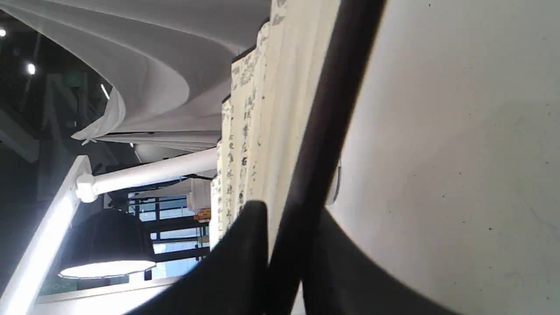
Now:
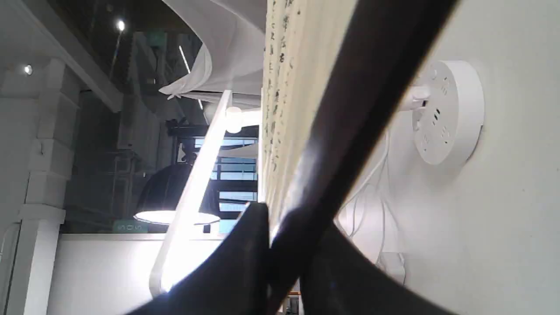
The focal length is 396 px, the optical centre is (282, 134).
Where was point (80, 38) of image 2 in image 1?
out of view
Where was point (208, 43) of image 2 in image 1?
[119, 85]
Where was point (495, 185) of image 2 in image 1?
[357, 226]
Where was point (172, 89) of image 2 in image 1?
[85, 134]
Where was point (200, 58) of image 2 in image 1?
[112, 100]
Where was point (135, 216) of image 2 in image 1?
[60, 273]
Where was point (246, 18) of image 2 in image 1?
[158, 59]
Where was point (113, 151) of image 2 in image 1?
[32, 204]
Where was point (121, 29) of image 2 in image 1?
[32, 72]
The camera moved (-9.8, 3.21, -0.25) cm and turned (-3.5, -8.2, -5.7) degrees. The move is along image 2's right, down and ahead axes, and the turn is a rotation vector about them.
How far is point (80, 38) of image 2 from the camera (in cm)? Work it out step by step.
Match in image 1: out of view, so can't triangulate
Estimated depth ≈ 355.8 cm
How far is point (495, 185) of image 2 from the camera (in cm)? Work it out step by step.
Match in image 1: (357, 226)
Lens distortion: small
Corrected for the turn = (357, 226) rotated by (3.5, 8.2, 5.7) degrees = (408, 214)
Parallax in x = 408 − 495 = -87 px
Pixels from centre = 408 − 282 = 126 px
Depth = (focal length × move right − pixels from centre × move ahead) / parallax = (396 × (-9.8) − 126 × (-0.25)) / (-87) = (-3880.8 − (-31.5)) / (-87) = -3849.3 / (-87) = 44.2 cm
